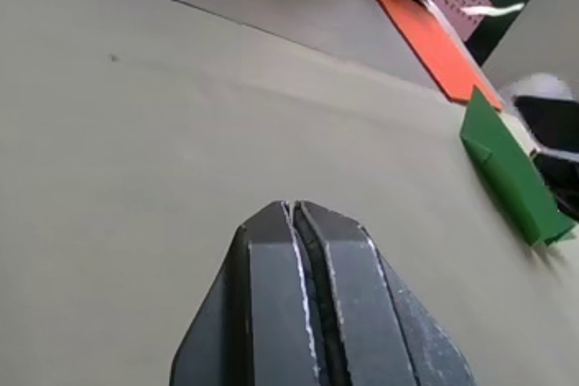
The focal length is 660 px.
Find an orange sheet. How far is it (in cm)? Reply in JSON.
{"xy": [448, 63], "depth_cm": 65.4}
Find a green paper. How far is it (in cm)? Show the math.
Location: (510, 176)
Opposite edges: (466, 112), (556, 240)
Apparent span = sqrt((556 - 466)**2 + (240 - 112)**2) = 156 px
Physical span ~ 12.5 cm
Distance = focal length * physical span / apparent span = 660 * 12.5 / 156 = 52.9 cm
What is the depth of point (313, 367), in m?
0.06
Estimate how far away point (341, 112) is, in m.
0.41
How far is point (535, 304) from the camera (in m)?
0.42
